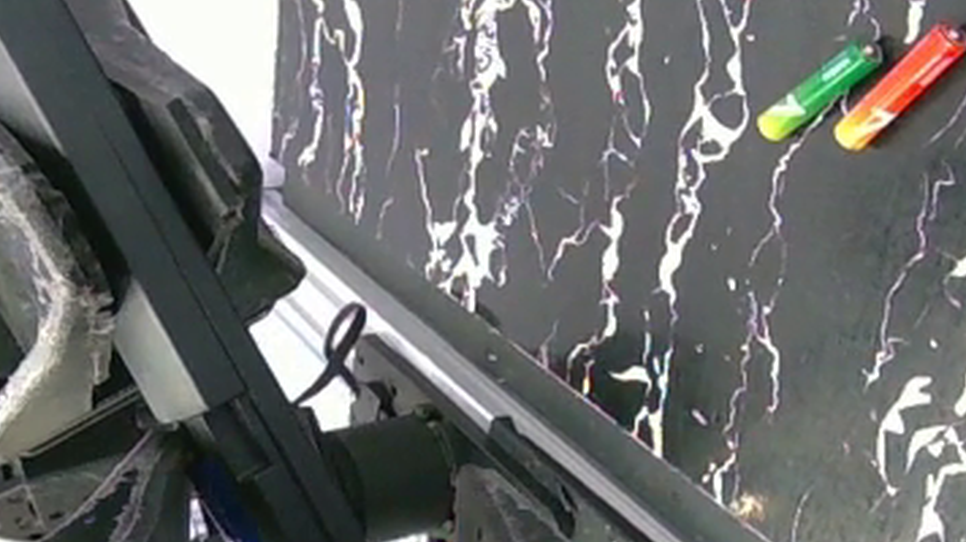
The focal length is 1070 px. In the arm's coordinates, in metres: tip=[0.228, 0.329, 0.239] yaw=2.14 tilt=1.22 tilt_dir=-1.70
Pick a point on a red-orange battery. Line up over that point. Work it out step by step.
Red-orange battery: at (945, 44)
Spot straight below the gripper: right of the image
Offset right in the image: about -0.071 m
Offset up in the image: about 0.069 m
Image right, in the arm's axes = (cos(yaw), sin(yaw)) = (cos(2.14), sin(2.14)) = (-0.539, 0.842)
Image up, in the arm's axes = (-sin(yaw), cos(yaw)) = (-0.842, -0.539)
Move = offset right * image right + offset up * image up = -0.071 * (-0.539, 0.842) + 0.069 * (-0.842, -0.539) = (-0.020, -0.097) m
Goal = tip + move = (0.228, 0.329) + (-0.020, -0.097) = (0.208, 0.232) m
Length of the move = sqrt((-0.020)^2 + (-0.097)^2) = 0.099 m
Lined up to begin with (within 0.02 m)? 0.099 >= 0.02, so no
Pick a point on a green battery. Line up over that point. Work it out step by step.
Green battery: at (861, 58)
Spot straight below the gripper: right of the image
Offset right in the image: about -0.097 m
Offset up in the image: about 0.067 m
Image right, in the arm's axes = (cos(yaw), sin(yaw)) = (cos(2.14), sin(2.14)) = (-0.539, 0.842)
Image up, in the arm's axes = (-sin(yaw), cos(yaw)) = (-0.842, -0.539)
Move = offset right * image right + offset up * image up = -0.097 * (-0.539, 0.842) + 0.067 * (-0.842, -0.539) = (-0.004, -0.118) m
Goal = tip + move = (0.228, 0.329) + (-0.004, -0.118) = (0.224, 0.211) m
Length of the move = sqrt((-0.004)^2 + (-0.118)^2) = 0.118 m
Lined up to begin with (within 0.02 m)? 0.118 >= 0.02, so no
